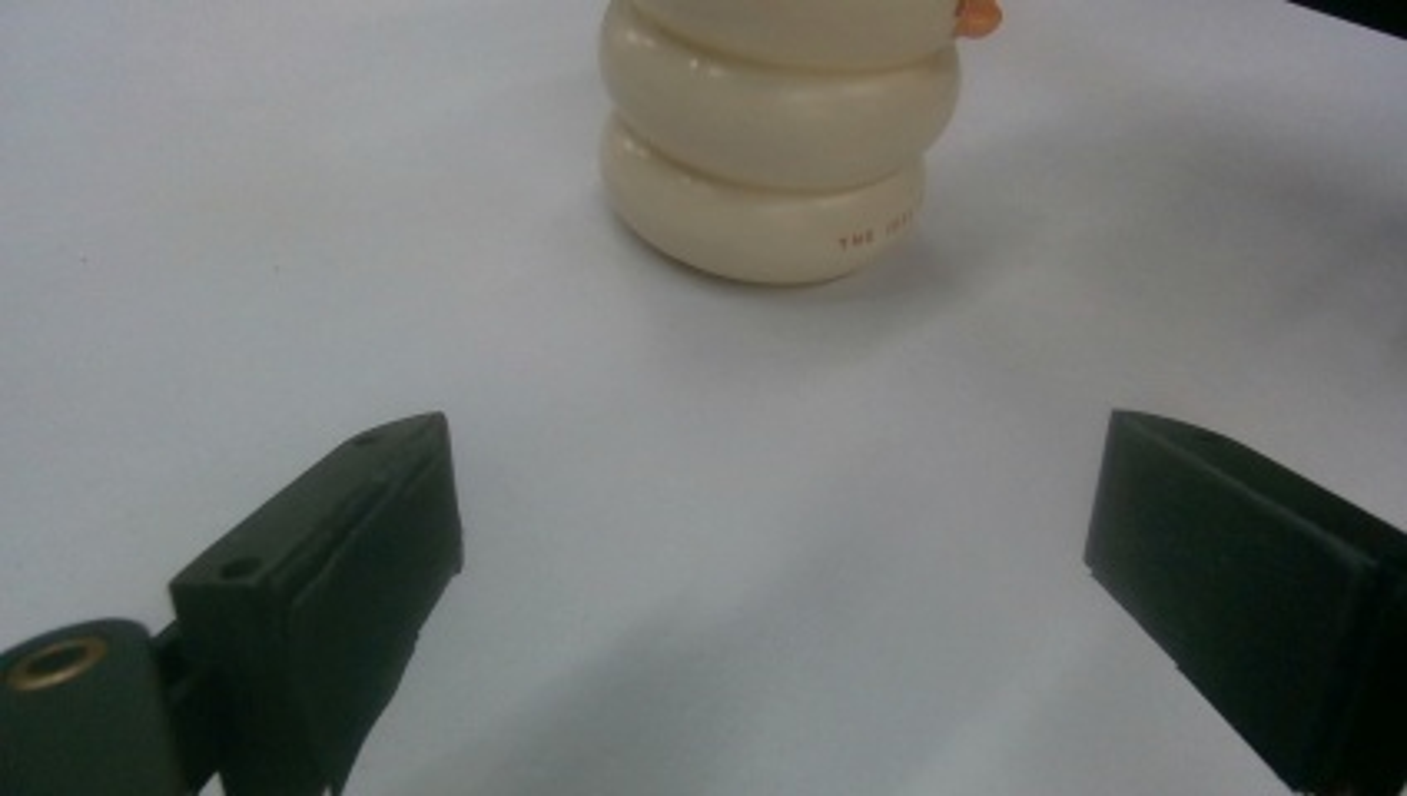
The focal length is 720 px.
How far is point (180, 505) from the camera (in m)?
0.150
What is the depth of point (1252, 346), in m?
0.222
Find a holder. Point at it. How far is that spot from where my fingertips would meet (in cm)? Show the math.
Where the fingertips would meet: at (765, 446), depth ≈ 11.4 cm
Holder: at (781, 134), depth ≈ 17.6 cm
Ahead = object depth - fingertip depth = 17.6 - 11.4 = 6.2 cm
Right of the fingertips ≈ 0.9 cm
Down from the fingertips ≈ -7.2 cm
Straight-line distance = √(ahead² + right² + down²) = √(6.2² + 0.9² + (-7.2)²) = 9.5 cm
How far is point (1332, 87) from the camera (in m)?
0.379
